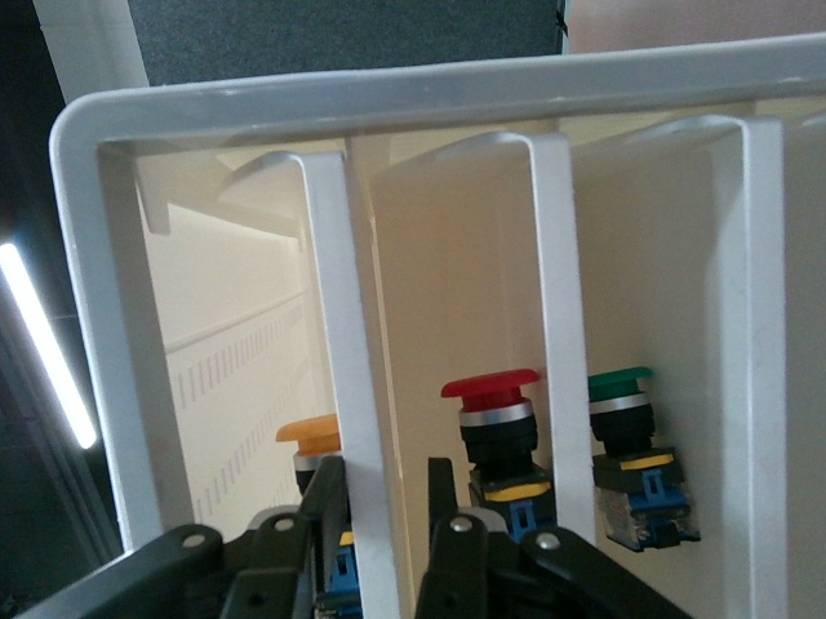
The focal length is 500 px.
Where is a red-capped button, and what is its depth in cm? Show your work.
Position in the image: (485, 392)
Edges: (488, 374), (494, 408)
Size in the image = √((494 − 488)² + (408 − 374)²) = 35 px
Physical size ≈ 1.3 cm
Depth = focal length × physical size / size in the image = 500 × 1.3 / 35 = 18.6 cm
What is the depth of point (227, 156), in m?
0.149
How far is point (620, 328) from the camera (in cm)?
25.5
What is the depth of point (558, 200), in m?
0.149
